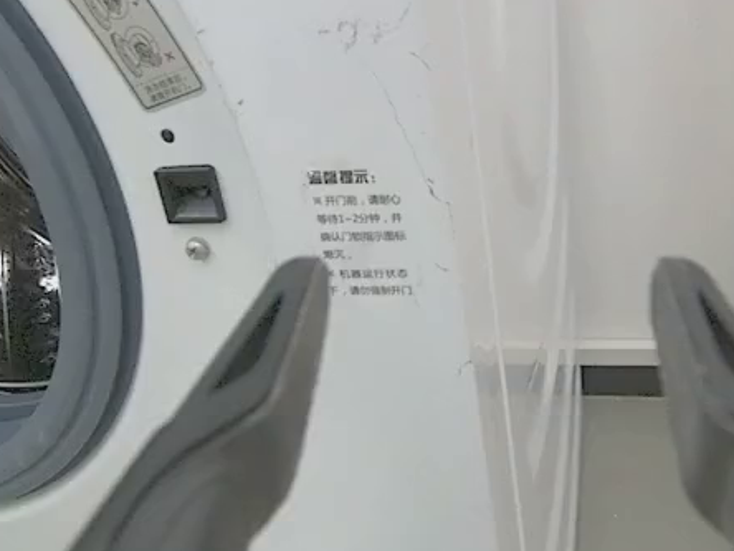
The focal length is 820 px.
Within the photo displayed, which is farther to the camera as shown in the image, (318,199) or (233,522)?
(318,199)

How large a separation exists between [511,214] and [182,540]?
34.0cm

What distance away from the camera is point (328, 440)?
0.317 metres

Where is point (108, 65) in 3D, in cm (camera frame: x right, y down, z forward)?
(-8.8, -7.2, 28.8)

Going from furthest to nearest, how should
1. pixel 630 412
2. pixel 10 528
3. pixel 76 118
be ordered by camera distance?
pixel 630 412
pixel 10 528
pixel 76 118

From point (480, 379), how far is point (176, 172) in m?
0.132

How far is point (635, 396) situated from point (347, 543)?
63.5cm

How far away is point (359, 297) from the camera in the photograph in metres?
0.280

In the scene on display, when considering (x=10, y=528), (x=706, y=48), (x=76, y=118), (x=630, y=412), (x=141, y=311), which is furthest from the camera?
(x=630, y=412)

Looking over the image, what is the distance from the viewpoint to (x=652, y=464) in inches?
31.63

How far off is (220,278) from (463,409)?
105 millimetres

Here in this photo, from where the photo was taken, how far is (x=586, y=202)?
793 mm

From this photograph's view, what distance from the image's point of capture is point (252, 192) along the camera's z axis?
0.968 ft

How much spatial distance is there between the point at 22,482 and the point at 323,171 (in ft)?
0.814

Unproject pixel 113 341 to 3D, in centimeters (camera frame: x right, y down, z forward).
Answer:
(-10.3, 2.7, 35.0)

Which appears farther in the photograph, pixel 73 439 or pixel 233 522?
pixel 73 439

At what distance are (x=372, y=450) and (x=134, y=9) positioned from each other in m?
0.176

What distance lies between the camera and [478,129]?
29.3 cm

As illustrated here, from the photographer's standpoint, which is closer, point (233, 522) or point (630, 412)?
point (233, 522)

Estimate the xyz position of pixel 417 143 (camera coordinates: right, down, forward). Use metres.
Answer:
(0.015, -0.040, 0.247)

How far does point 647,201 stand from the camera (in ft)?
2.531

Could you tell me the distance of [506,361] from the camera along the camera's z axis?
354mm

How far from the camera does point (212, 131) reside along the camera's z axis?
0.945ft
